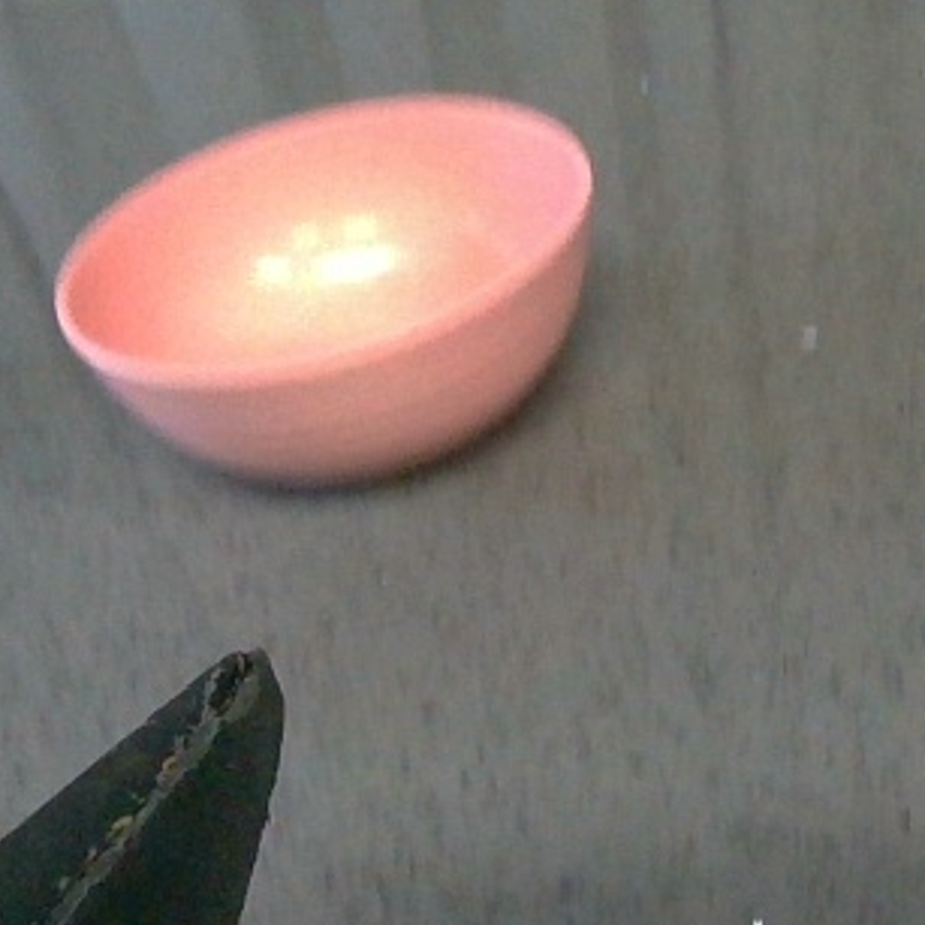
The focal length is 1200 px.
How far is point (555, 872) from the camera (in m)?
0.214
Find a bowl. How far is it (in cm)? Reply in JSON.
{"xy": [326, 281], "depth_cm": 36.7}
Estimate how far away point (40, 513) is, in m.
0.315
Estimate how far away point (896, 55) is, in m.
0.477
